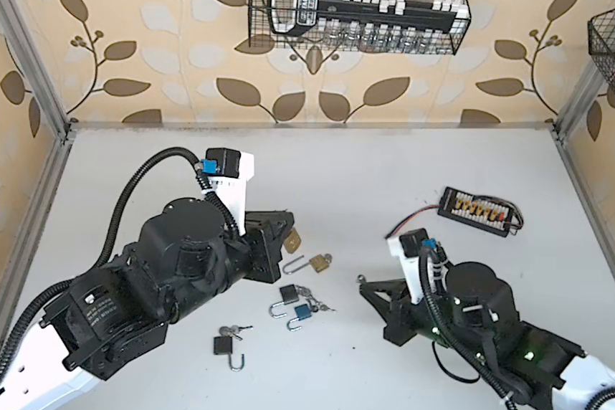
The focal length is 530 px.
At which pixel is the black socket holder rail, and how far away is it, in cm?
(294, 11), 87.5 cm
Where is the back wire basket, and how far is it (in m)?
(378, 1), 0.840 m
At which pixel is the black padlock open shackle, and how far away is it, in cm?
(222, 345), 89.8 cm
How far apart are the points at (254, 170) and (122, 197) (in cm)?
15.4
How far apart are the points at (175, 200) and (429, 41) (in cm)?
60.0
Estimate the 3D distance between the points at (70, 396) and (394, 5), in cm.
70.5
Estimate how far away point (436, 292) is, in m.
0.731
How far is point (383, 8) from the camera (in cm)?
84.0
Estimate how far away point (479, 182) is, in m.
1.134
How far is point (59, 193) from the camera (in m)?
1.117
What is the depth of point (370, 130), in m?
1.231
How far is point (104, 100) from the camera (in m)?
1.217
